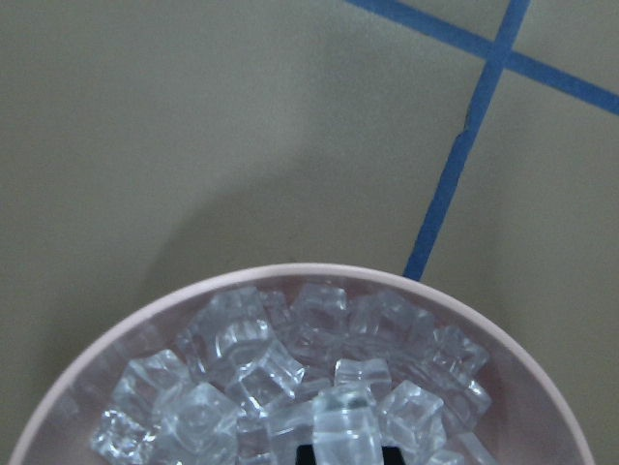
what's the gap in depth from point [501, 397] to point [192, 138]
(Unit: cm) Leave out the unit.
5.0
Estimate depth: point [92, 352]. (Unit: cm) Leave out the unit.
13.6
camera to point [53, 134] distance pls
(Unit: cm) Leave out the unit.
23.0
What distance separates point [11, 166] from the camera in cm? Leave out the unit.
23.0
